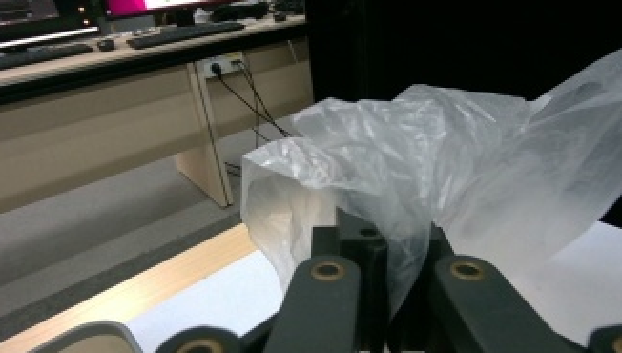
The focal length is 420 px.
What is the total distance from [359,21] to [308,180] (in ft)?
4.693

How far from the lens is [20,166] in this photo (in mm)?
1428

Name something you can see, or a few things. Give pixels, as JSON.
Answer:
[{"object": "film", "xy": [430, 165]}]

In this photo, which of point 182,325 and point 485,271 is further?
point 182,325

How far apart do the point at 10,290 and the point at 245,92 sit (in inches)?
46.57

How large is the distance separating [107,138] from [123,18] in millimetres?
540

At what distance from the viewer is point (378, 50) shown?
147.4 cm

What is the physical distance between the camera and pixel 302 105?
1986 millimetres

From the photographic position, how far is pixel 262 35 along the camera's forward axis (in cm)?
135.9

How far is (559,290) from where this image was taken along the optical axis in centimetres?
40.3

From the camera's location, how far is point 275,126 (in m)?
1.944

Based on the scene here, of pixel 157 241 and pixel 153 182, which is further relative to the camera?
pixel 153 182

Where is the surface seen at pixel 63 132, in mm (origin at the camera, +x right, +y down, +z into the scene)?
(-844, -151, 1471)

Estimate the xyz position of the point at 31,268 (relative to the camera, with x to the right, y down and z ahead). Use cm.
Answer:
(-113.8, 37.5, 175.9)

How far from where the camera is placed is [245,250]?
22.24 inches

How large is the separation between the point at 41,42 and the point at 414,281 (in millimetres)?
1999

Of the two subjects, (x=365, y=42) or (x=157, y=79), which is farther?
(x=157, y=79)

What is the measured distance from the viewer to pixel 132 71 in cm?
113.8
